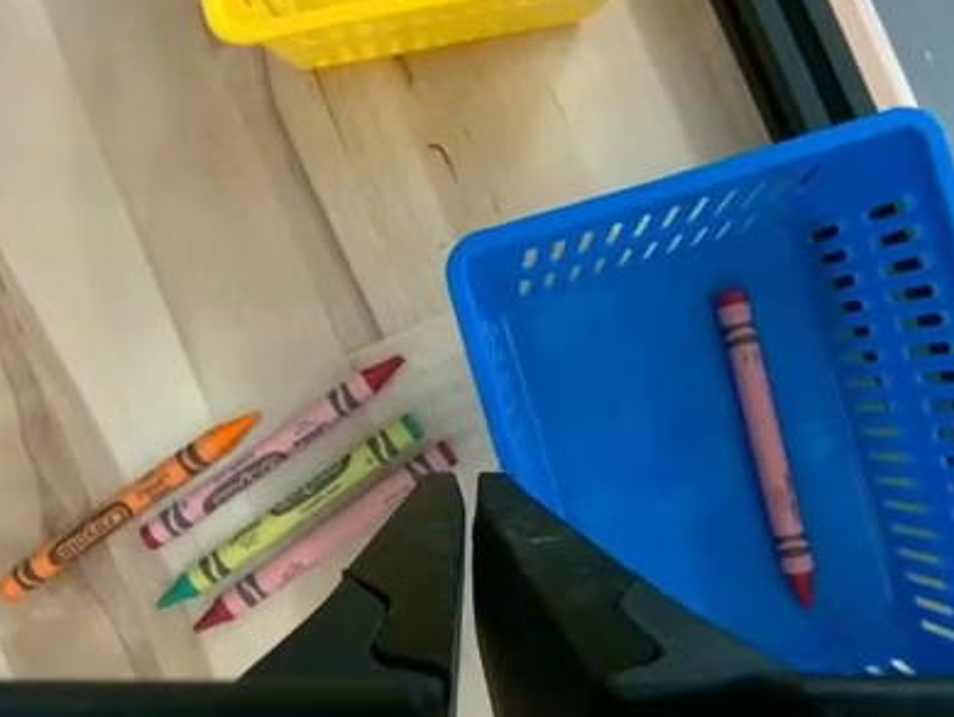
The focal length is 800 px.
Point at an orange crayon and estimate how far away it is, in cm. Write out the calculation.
Location: (209, 449)
Opposite edges: (3, 593), (257, 414)
Size in pixels = sqrt((257 - 3)**2 + (593 - 414)**2) = 311 px
True size ~ 9.5 cm
Distance = focal length * true size / size in pixels = 800 * 9.5 / 311 = 24.4 cm
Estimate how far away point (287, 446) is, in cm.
23.3
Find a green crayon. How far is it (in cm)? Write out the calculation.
Location: (319, 497)
Opposite edges: (169, 606), (417, 426)
Size in pixels = sqrt((417 - 169)**2 + (606 - 426)**2) = 306 px
True size ~ 9.1 cm
Distance = focal length * true size / size in pixels = 800 * 9.1 / 306 = 23.8 cm
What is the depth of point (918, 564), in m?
0.21
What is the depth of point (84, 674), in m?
0.24
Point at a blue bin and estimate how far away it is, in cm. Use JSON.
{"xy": [825, 221], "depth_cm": 21.1}
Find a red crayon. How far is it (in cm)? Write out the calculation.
Location: (796, 561)
Opposite edges: (728, 289), (808, 605)
Size in pixels = sqrt((808 - 728)**2 + (605 - 289)**2) = 326 px
True size ~ 9.2 cm
Distance = focal length * true size / size in pixels = 800 * 9.2 / 326 = 22.6 cm
